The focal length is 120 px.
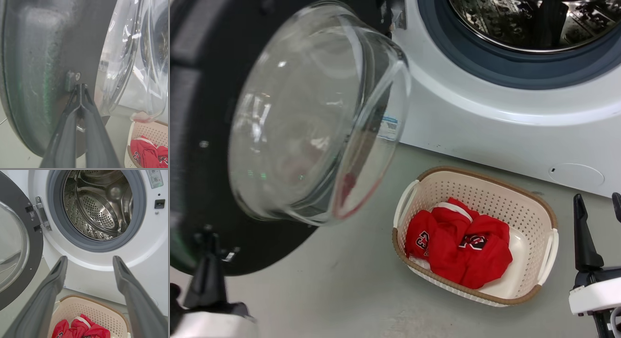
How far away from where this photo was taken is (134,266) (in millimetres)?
395

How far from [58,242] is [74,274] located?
0.595ft

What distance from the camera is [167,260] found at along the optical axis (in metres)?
0.33

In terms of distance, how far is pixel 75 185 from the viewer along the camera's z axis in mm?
716

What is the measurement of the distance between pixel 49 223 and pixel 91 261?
0.24 m

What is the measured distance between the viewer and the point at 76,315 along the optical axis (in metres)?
0.55

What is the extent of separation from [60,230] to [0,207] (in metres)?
0.21

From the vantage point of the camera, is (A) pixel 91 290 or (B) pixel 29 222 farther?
(A) pixel 91 290

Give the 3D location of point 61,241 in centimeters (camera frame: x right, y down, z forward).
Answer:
(-10.3, -5.8, 52.5)

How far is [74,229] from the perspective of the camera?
0.52 metres

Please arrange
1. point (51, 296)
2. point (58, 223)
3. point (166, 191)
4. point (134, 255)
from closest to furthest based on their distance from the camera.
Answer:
point (51, 296) < point (166, 191) < point (134, 255) < point (58, 223)

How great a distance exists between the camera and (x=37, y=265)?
0.51 m

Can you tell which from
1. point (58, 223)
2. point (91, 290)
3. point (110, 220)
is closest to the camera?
point (58, 223)

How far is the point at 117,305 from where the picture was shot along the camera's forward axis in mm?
577

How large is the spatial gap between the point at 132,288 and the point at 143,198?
30.1 cm

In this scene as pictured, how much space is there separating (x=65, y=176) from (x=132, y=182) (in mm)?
237

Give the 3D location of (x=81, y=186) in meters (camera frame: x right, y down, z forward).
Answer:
(-0.018, -0.428, 0.719)

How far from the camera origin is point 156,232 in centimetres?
32.1

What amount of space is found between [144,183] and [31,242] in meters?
0.42

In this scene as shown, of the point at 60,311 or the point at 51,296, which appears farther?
the point at 60,311

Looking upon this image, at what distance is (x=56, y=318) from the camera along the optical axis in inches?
19.20

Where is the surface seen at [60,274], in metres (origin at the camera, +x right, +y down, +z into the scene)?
(-0.019, 0.016, 0.092)

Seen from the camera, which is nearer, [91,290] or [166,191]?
[166,191]
